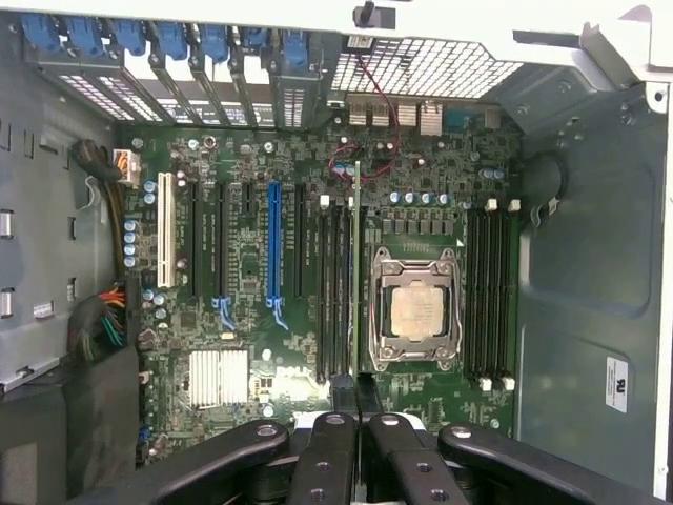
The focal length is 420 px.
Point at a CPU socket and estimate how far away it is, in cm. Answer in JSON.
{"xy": [414, 294], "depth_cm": 33.8}
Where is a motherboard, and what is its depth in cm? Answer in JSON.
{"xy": [298, 260], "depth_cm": 33.2}
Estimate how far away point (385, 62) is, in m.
0.25
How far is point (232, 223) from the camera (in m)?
0.33
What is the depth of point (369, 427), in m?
0.11
